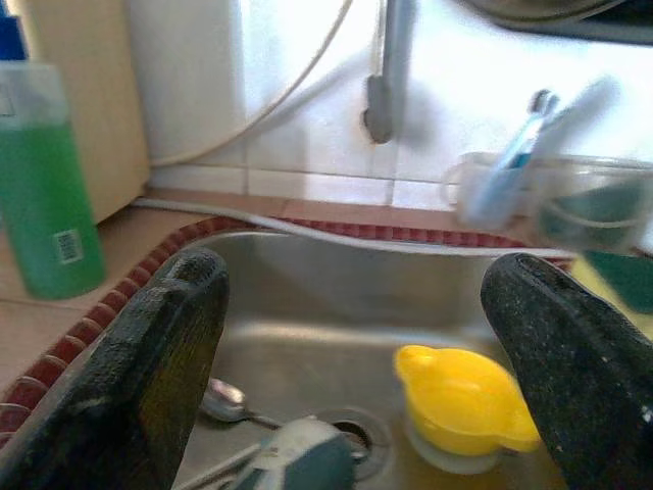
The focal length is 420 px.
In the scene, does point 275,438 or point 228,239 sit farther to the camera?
point 228,239

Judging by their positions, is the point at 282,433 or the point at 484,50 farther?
the point at 484,50

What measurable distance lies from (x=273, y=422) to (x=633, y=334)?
396 mm

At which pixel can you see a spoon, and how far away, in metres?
(225, 397), 0.412 metres

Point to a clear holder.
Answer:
(571, 199)

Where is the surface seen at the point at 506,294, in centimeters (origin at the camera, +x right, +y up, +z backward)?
(4.0, -1.2, -9.2)

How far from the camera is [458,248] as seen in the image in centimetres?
44.5

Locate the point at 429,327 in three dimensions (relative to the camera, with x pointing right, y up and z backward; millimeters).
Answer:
(121, -102, -494)

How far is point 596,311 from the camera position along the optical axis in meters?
0.070

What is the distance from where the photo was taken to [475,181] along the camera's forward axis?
17.72 inches

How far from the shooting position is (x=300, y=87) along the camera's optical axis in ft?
1.558

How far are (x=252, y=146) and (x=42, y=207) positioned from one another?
264 mm

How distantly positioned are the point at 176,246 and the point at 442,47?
354 millimetres

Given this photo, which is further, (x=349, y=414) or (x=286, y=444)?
(x=349, y=414)

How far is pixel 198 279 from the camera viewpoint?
8.5 centimetres

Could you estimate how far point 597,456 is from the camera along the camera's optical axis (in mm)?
64

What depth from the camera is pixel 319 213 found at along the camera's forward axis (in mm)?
498

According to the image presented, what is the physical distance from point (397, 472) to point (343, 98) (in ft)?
1.293

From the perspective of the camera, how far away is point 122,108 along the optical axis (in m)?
0.432
